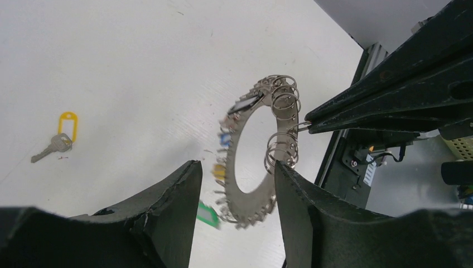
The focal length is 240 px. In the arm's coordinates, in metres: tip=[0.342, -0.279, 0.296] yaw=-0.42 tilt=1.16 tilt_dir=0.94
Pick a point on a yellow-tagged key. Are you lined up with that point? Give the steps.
Yellow-tagged key: at (68, 119)
Where the gripper would land, going straight down: (168, 183)
Error right in the image ~ -0.150 m
Error up in the image ~ 0.088 m
Image right, in the arm's axes = (cos(yaw), sin(yaw)) = (cos(-0.42), sin(-0.42)) = (0.913, -0.408)
Image up, in the arm's axes = (-sin(yaw), cos(yaw)) = (0.408, 0.913)
Move = error right * image right + error up * image up = -0.150 * (0.913, -0.408) + 0.088 * (0.408, 0.913) = (-0.101, 0.142) m
Goal = tip + move = (0.342, -0.279) + (-0.101, 0.142) = (0.241, -0.137) m
Distance to move = sqrt((-0.101)**2 + 0.142**2) = 0.174 m
Lined up (within 0.02 m)? 0.174 >= 0.02, so no
